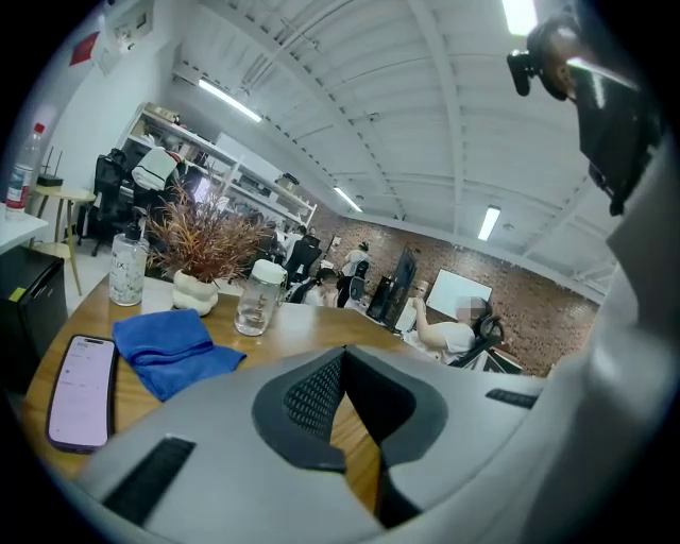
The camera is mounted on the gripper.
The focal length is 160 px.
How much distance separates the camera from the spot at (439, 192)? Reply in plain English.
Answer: Close to 2.43 m.
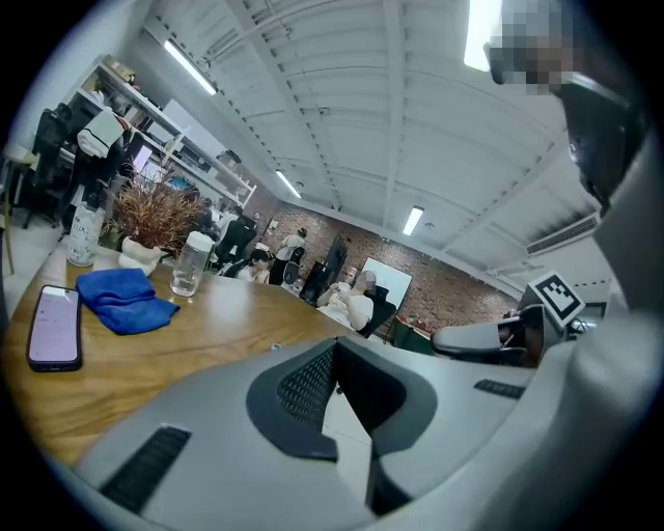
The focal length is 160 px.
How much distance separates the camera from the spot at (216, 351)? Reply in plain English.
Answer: Close to 0.22 m.
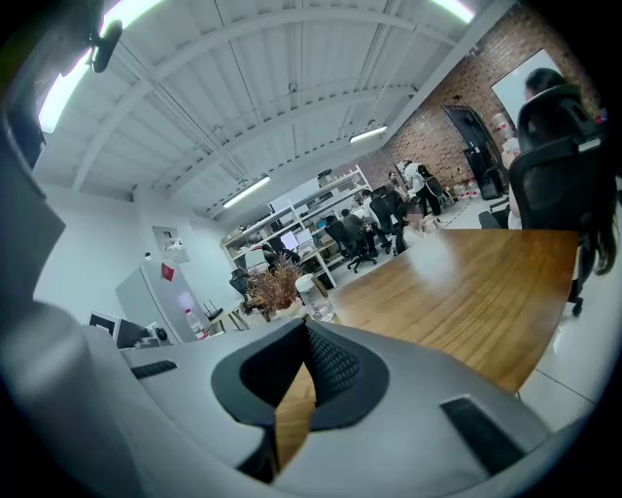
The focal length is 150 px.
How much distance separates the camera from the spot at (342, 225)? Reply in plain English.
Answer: Close to 2.26 m.
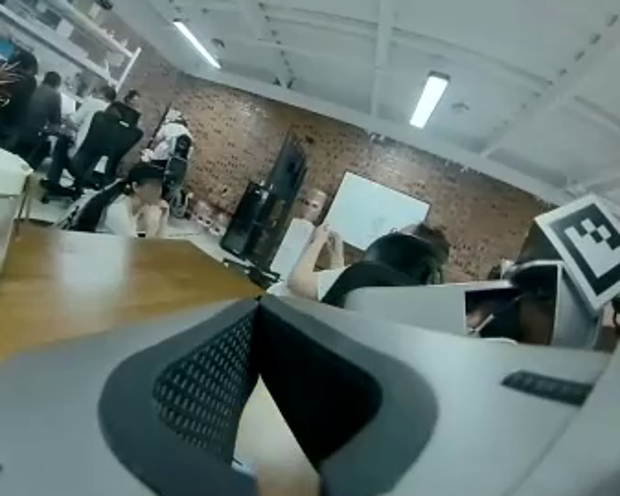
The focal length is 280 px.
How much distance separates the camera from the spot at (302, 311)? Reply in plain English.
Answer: Close to 0.10 m.
